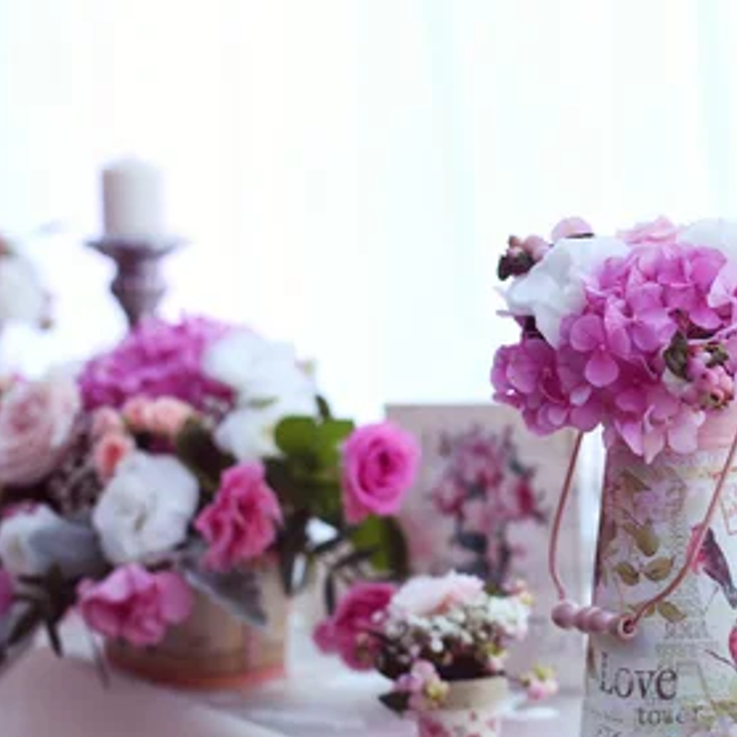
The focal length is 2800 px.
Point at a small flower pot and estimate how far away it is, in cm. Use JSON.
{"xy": [213, 648], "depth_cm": 180.9}
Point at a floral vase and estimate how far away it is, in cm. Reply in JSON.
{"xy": [693, 640], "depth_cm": 140.7}
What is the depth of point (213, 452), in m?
1.767
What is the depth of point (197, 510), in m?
1.752
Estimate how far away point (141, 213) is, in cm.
209.9
